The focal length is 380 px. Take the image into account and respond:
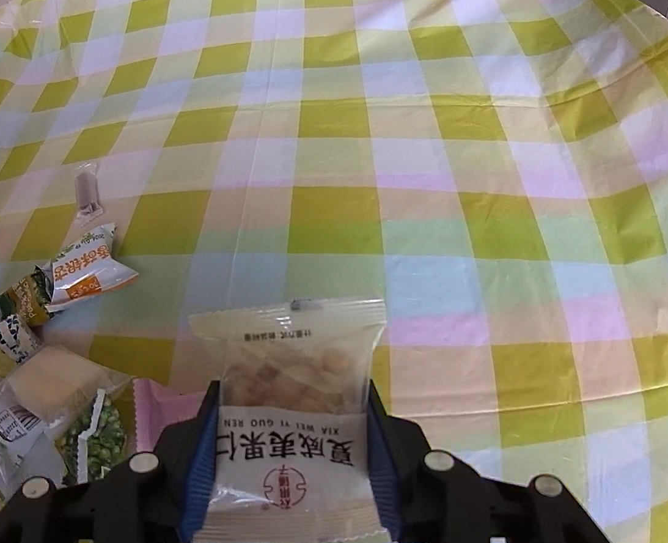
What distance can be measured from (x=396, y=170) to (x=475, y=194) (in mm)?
58

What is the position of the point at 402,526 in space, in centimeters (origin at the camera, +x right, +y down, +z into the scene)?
(1.5, 5.0, 6.1)

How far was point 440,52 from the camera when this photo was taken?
0.318 m

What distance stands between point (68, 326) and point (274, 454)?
0.599 feet

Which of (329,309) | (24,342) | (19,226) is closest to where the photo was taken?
(329,309)

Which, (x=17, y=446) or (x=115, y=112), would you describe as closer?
(x=17, y=446)

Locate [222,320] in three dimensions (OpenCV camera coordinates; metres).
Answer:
(-0.035, 0.015, 0.115)

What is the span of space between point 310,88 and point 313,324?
272 mm

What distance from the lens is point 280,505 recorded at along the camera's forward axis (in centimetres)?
8.4

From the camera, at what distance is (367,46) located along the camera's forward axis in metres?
0.336

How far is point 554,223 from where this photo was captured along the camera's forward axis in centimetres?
23.3

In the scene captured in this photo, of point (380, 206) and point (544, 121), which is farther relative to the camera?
point (544, 121)

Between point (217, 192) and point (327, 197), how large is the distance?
0.247 feet

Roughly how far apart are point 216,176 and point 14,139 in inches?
12.06

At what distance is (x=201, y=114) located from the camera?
30.2 cm

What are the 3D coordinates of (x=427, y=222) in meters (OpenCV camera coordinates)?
(0.059, -0.031, 0.232)

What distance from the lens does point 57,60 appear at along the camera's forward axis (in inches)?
13.46

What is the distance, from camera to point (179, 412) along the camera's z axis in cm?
14.9

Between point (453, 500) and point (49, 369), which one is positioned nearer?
point (453, 500)

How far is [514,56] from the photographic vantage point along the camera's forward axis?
298 mm

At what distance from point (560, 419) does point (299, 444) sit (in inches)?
6.14

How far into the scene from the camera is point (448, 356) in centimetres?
18.5

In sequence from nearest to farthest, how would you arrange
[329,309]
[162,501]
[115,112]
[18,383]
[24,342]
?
[162,501] → [329,309] → [18,383] → [24,342] → [115,112]
